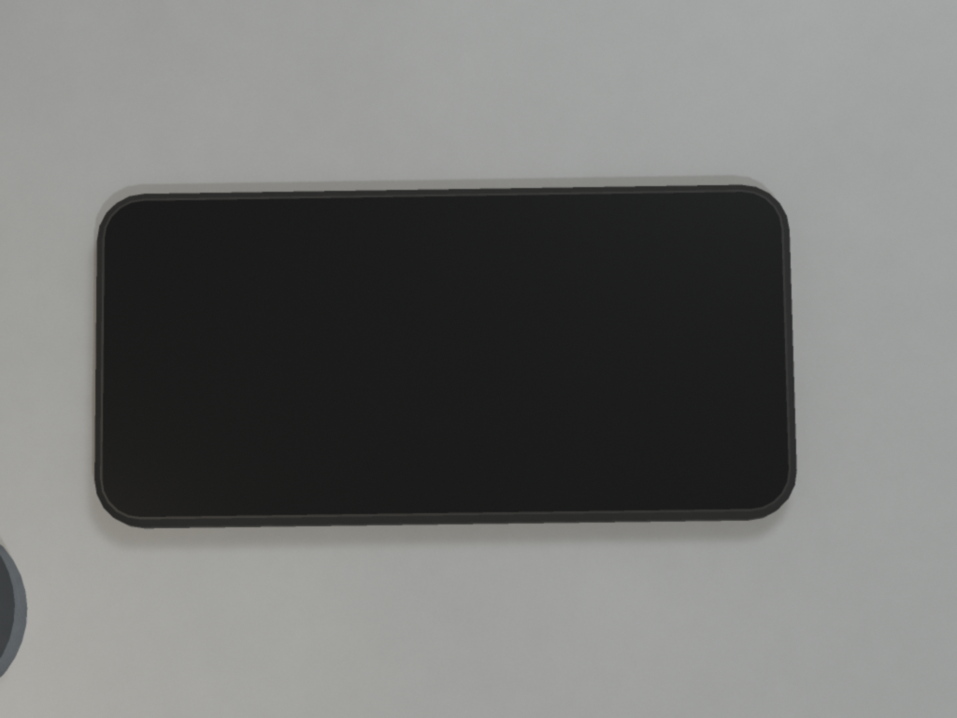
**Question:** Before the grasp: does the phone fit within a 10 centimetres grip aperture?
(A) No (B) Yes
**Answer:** B

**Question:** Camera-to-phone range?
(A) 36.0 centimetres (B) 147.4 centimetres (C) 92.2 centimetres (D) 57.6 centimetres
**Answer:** D

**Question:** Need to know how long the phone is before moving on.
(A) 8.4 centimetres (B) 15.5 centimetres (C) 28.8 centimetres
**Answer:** B

